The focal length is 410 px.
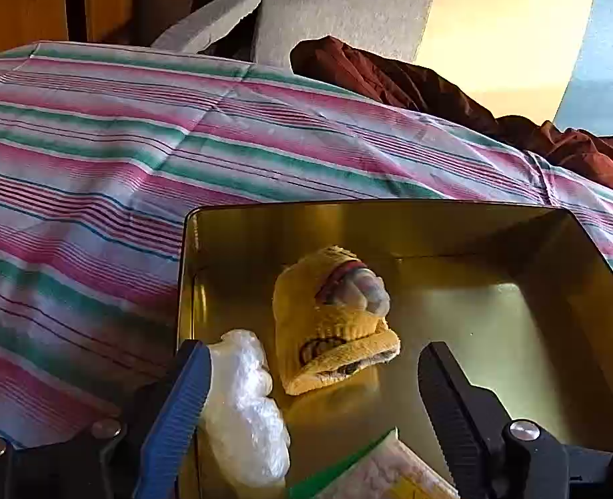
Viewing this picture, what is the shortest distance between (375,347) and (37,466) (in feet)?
0.519

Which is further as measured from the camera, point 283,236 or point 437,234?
point 437,234

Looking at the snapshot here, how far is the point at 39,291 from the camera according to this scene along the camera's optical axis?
21.6 cm

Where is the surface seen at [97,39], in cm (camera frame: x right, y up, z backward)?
(-57.2, 56.6, -90.1)

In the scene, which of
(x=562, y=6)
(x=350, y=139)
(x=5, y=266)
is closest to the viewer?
(x=5, y=266)

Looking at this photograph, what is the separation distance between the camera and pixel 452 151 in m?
0.381

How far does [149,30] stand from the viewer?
3.639 feet

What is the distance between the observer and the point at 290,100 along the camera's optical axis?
402mm

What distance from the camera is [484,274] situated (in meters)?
0.279

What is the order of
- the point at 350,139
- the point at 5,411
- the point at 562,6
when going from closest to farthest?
the point at 5,411 < the point at 350,139 < the point at 562,6

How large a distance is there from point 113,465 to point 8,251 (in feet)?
0.798

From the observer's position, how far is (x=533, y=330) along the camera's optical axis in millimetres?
251

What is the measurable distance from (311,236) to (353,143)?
0.148 m

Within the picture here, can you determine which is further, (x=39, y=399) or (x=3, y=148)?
(x=3, y=148)

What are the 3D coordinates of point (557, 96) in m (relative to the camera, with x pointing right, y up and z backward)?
(0.605, 0.364, -0.800)

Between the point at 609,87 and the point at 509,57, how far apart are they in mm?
292

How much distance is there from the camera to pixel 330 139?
1.190 ft

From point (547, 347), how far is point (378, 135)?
0.246 metres

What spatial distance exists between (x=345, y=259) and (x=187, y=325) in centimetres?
8.4

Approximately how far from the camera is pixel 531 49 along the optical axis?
75.5 cm

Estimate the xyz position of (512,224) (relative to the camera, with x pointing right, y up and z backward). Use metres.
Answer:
(0.149, 0.017, -0.269)

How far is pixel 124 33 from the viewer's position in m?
1.034

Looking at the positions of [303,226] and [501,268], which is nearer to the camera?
[303,226]
